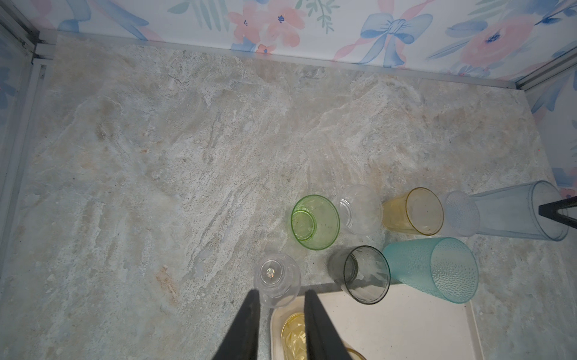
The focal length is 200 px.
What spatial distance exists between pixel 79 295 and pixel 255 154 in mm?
311

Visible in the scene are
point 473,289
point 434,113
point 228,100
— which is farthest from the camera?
point 434,113

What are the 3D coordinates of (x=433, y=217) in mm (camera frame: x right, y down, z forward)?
(243, 52, 329)

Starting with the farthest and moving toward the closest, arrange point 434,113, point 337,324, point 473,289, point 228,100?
1. point 434,113
2. point 228,100
3. point 337,324
4. point 473,289

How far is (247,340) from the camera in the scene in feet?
0.218

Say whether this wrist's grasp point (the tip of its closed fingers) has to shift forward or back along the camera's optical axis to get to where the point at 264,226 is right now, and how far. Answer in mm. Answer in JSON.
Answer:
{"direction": "forward", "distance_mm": 249}

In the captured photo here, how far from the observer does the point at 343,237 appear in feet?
1.211

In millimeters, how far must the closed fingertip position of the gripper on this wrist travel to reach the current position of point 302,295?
267

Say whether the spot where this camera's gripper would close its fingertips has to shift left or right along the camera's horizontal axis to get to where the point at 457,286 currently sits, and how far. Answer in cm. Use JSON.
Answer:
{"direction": "right", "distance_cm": 23.1}

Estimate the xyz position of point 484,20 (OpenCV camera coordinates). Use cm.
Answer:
(41.4, -31.8, 42.0)

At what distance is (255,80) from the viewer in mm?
404

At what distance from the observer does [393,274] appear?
1.160 feet

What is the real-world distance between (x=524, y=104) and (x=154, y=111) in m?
0.911

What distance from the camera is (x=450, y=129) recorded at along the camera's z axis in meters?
0.480

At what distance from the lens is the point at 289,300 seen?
1.058 ft

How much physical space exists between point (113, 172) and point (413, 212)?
478mm

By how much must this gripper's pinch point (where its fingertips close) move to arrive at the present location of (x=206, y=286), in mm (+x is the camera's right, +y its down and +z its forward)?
(-119, 96, 211)

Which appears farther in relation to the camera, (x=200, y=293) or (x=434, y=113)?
(x=434, y=113)

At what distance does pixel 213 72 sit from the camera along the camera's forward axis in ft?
1.275

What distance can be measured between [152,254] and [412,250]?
1.281 feet

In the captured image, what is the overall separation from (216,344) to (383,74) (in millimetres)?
596

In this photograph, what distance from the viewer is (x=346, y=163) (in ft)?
1.325

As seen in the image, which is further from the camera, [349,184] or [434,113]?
[434,113]

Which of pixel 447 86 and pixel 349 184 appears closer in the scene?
pixel 349 184

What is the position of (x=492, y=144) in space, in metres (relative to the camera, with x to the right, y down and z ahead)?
(0.513, -0.090, 0.498)

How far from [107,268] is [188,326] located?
0.139 meters

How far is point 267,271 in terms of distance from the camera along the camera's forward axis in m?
0.323
